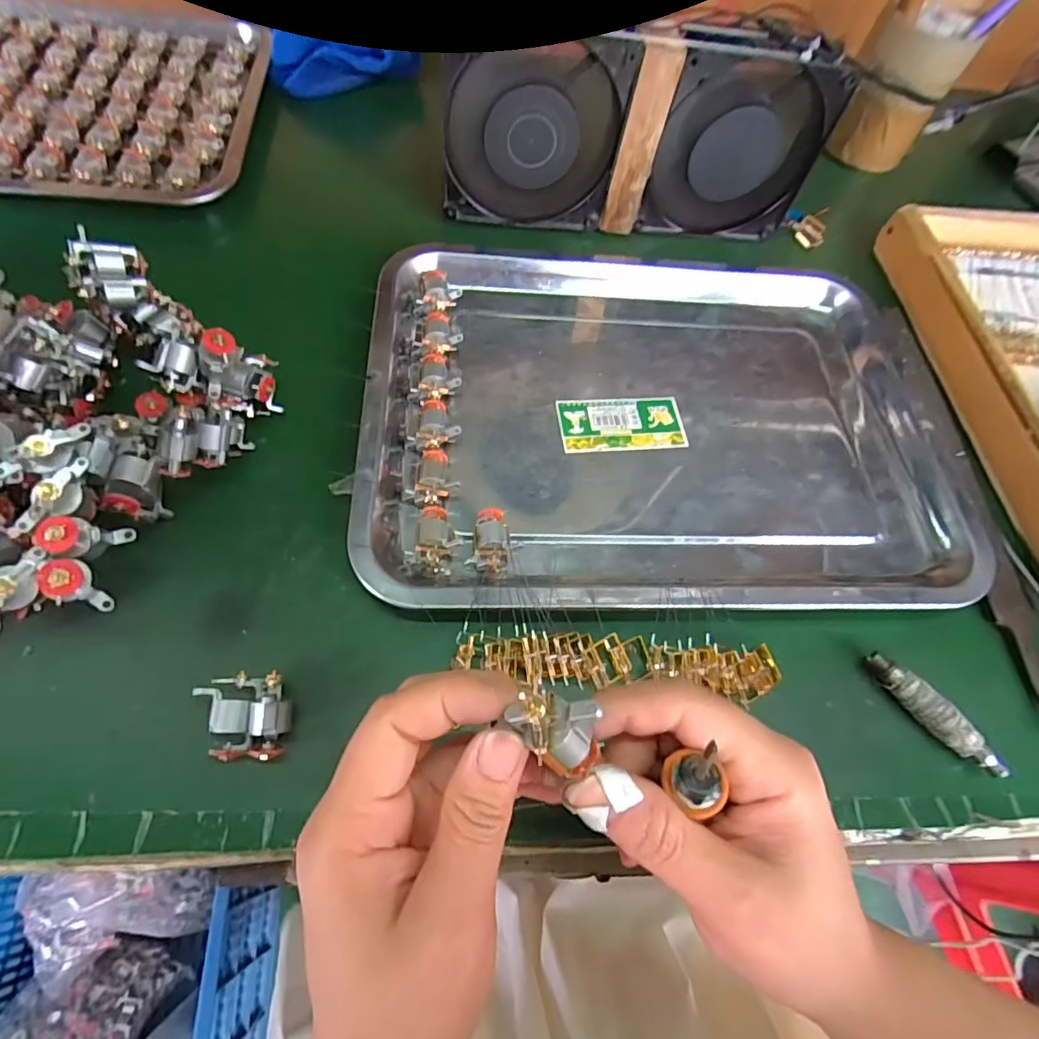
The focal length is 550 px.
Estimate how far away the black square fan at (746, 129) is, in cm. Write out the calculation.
Endpoints: (753, 45), (693, 235)
True size ~ 14.6 cm
Apparent size = sqrt((753 - 693)**2 + (235 - 45)**2) = 199 px
Distance = focal length * true size / apparent size = 550 * 14.6 / 199 = 40.4 cm
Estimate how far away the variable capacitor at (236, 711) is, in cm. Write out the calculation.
Endpoints: (193, 696), (287, 697)
True size ~ 4.1 cm
Apparent size = sqrt((287 - 193)**2 + (697 - 696)**2) = 94 px
Distance = focal length * true size / apparent size = 550 * 4.1 / 94 = 24.0 cm
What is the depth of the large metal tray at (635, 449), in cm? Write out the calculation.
Endpoints: (348, 511), (988, 511)
True size ~ 40.8 cm
Apparent size = 988 - 348 = 640 px
Distance = focal length * true size / apparent size = 550 * 40.8 / 640 = 35.1 cm
